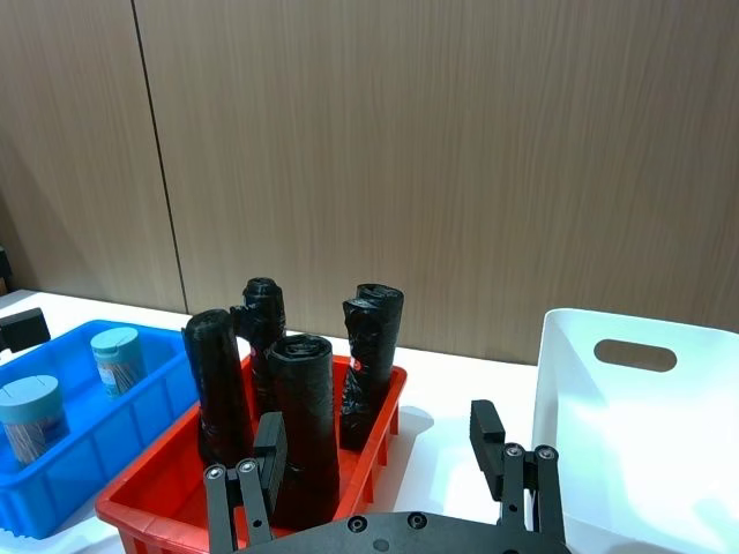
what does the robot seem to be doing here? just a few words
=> picking black rolls from a basket
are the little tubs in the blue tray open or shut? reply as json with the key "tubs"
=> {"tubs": "shut"}
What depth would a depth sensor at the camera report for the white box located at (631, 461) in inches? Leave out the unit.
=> 17.5
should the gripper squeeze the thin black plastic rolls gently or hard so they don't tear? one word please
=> gently
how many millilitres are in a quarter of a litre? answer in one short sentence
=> a quarter of a litre is 250 millilitres.
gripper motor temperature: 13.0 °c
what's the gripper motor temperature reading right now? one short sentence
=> the gripper motor is reading 13.0 °c.
